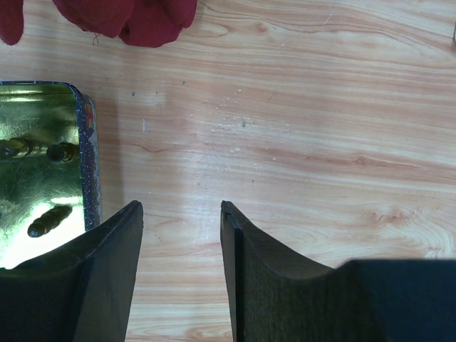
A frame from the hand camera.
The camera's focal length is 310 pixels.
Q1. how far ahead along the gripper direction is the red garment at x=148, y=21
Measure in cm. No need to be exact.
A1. Estimated 16 cm.

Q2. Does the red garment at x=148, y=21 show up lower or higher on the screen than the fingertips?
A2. The red garment at x=148, y=21 is higher in the photo.

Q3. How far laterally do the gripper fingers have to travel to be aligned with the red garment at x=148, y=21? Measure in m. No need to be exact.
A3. My estimate is 0.03 m to the left.

